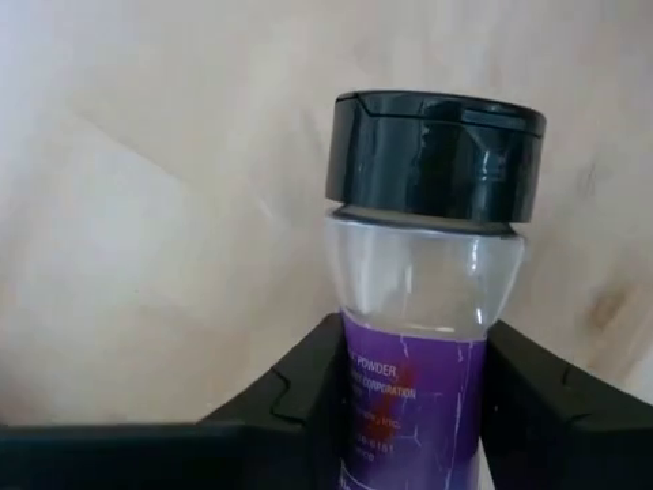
Question: Please report the distance between the lens and the pale wooden table at (83, 204).
Answer: 16.0 centimetres or so.

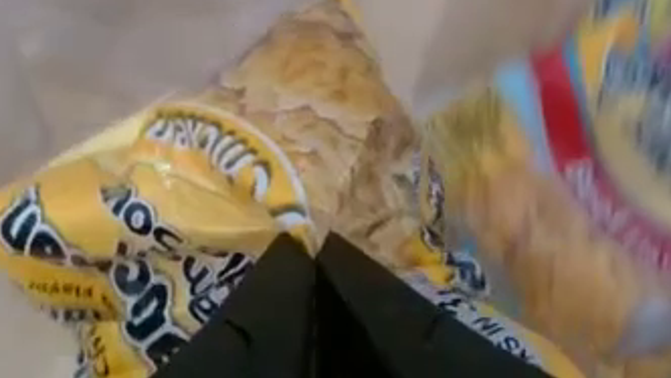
Question: Please report the distance between the lens and the packet at (195, 203).
Answer: 11.2 centimetres or so.

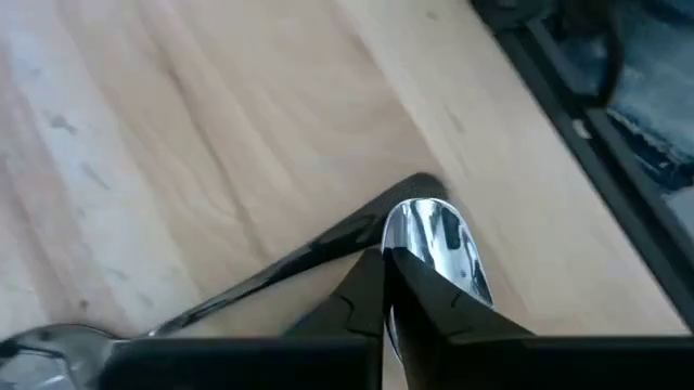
Question: Please report the distance between the lens and pixel (29, 187).
Answer: 10.9 centimetres or so.

